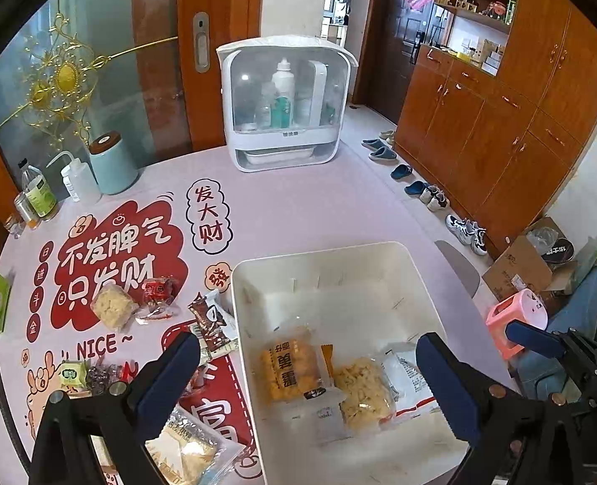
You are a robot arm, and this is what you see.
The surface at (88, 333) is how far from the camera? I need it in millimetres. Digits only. 308
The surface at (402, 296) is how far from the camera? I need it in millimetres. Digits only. 362
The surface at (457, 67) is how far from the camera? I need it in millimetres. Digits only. 1208
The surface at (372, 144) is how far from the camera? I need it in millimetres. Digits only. 2122
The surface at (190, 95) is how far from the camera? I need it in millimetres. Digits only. 532
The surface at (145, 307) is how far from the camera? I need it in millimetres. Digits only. 353
